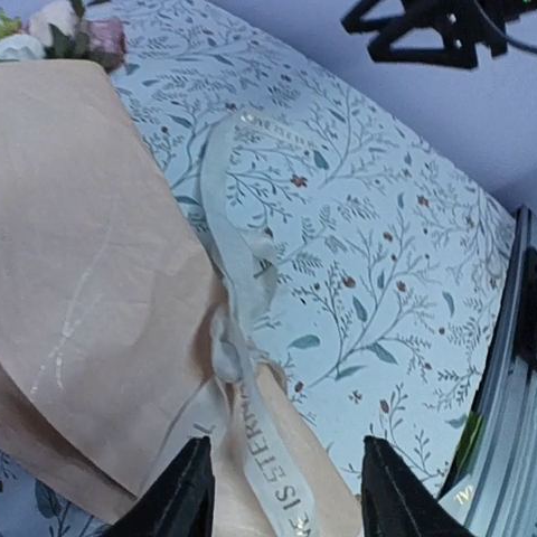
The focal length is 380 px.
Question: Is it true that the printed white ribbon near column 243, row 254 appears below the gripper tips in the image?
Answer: no

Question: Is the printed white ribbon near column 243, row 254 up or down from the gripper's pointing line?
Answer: down

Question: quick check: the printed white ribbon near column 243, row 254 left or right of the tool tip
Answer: left

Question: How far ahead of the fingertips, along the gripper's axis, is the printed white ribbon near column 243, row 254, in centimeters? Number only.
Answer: 20.0

